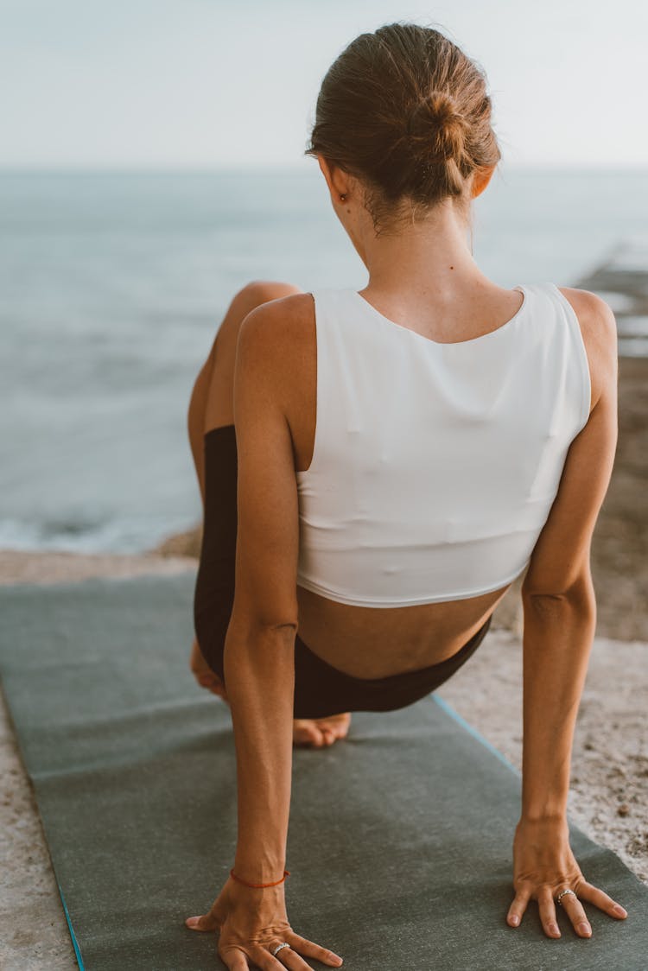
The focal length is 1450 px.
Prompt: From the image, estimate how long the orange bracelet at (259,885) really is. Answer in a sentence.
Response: Along its longest axis, the orange bracelet at (259,885) measures 0.06 meters.

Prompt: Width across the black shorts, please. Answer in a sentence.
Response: Width-wise, the black shorts comes in at 0.38 meters.

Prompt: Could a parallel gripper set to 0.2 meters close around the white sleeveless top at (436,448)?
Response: No.

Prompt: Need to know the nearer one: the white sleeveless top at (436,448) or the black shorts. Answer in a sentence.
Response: Looking at the white sleeveless top at (436,448) and the black shorts, the camera sits closer to the white sleeveless top.

